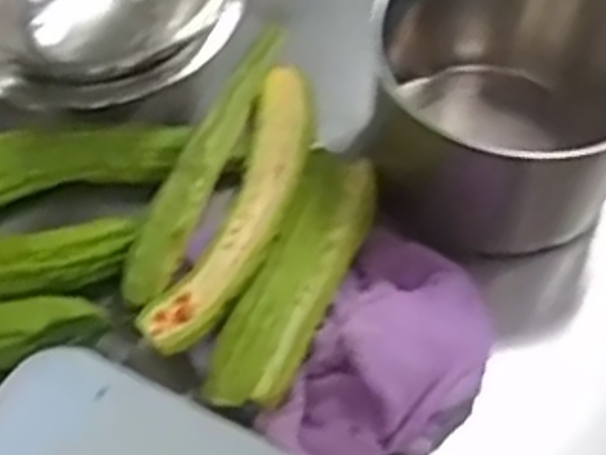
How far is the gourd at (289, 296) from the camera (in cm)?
70.5
